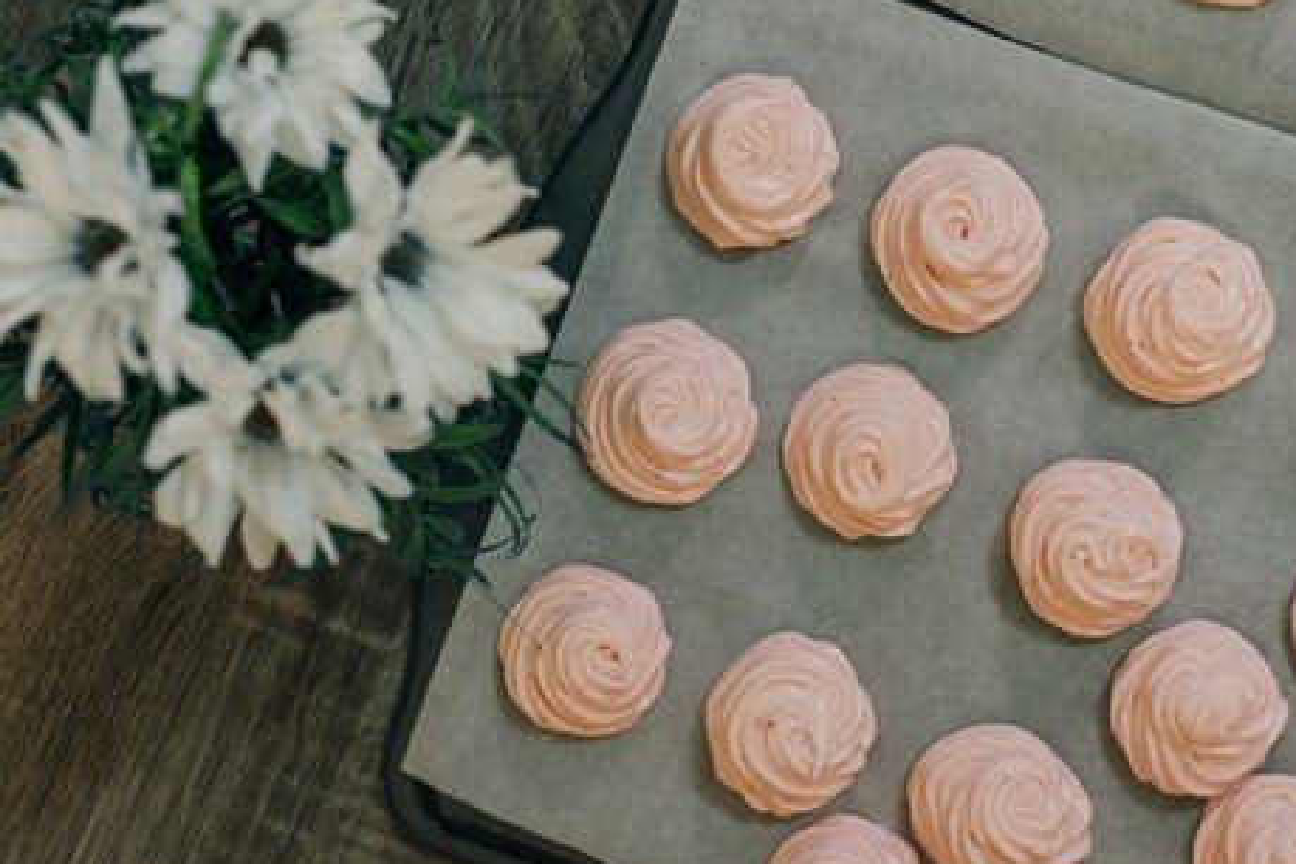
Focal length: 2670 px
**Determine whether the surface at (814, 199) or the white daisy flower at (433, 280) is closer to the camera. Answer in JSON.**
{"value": "white daisy flower at (433, 280)"}

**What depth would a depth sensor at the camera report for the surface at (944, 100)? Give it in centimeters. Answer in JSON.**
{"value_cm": 73.3}

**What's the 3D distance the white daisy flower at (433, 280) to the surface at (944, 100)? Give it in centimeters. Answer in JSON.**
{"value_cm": 23.1}

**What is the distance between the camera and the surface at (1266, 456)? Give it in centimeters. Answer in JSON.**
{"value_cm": 73.2}

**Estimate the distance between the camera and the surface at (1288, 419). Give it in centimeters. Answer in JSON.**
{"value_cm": 73.2}

